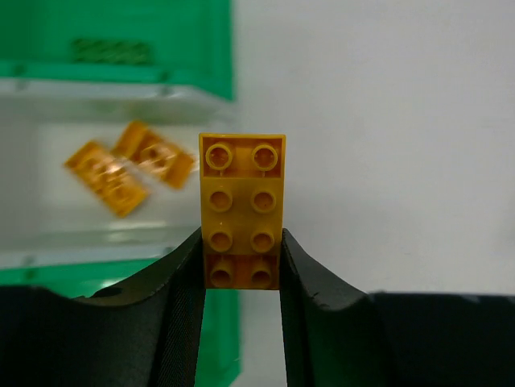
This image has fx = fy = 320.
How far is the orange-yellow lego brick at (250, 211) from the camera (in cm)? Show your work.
True size ≈ 2.9 cm
Opposite edges: (201, 211), (281, 212)
Size in pixels = √((281 − 201)² + (212 − 211)²) = 80 px
Distance = focal length × true size / size in pixels = 320 × 2.9 / 80 = 11.6 cm
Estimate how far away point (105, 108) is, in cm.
23.3
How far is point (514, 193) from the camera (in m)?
0.378
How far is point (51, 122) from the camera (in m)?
0.267
